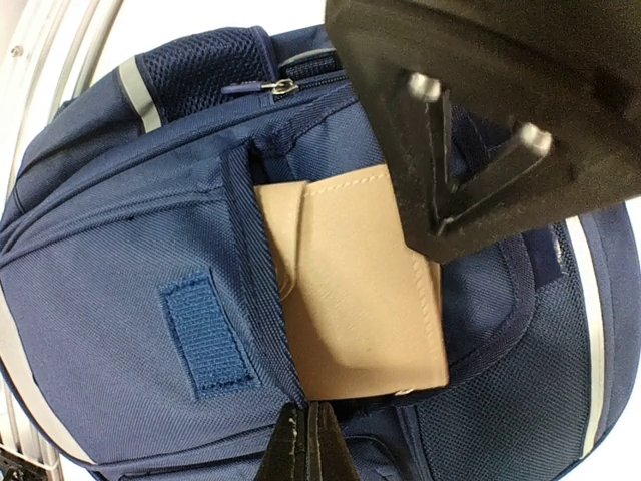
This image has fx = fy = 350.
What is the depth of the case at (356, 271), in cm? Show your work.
Physical size ≈ 7.6 cm
Edges: (335, 176), (384, 394)
Size in the image = sqrt((384 - 335)^2 + (394 - 176)^2) = 223 px
Distance = focal length * physical size / size in the image = 350 * 7.6 / 223 = 11.9 cm
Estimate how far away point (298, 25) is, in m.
0.234
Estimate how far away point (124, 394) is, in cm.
11.5
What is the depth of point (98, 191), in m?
0.128
